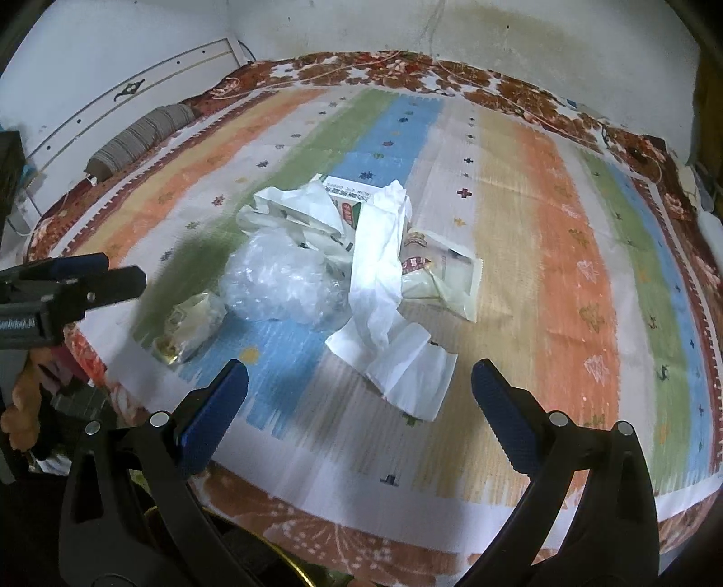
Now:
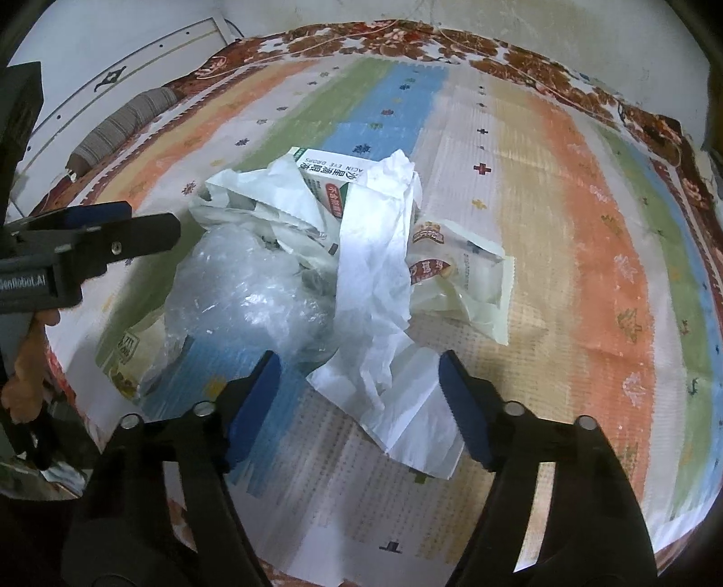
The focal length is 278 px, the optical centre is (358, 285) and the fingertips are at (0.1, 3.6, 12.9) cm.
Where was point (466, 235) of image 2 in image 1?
[446, 243]
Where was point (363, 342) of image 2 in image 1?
[368, 315]
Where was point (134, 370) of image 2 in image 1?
[180, 338]
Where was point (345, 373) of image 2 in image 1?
[354, 339]
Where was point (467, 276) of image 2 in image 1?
[444, 270]
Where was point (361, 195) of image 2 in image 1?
[370, 210]
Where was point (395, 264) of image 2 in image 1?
[391, 259]
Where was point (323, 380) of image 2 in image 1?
[337, 343]
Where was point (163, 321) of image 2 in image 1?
[208, 300]
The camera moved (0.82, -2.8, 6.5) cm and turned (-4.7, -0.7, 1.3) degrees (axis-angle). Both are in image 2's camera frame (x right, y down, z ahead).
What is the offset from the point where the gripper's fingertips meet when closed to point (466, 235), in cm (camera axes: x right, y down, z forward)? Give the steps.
In image 1: (446, 243)
Lens distortion: too large to triangulate
Estimated depth ~ 17.7 cm
Right of the camera ~ 7.3 cm
Down from the camera ~ -3.4 cm
Offset = (right, down, depth) - fingertips = (7.3, -3.4, 17.7) - (0.1, 3.6, 12.9) = (7.2, -7.0, 4.8) cm
Is that point where the fingertips would close? no
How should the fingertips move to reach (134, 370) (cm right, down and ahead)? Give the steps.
In image 1: (180, 338)
Lens distortion: too large to triangulate
Estimated depth ~ 14.5 cm
Right of the camera ~ -16.2 cm
Down from the camera ~ 6.2 cm
Offset = (right, down, depth) - fingertips = (-16.2, 6.2, 14.5) - (0.1, 3.6, 12.9) = (-16.3, 2.6, 1.6) cm
Is that point where the fingertips would close? no
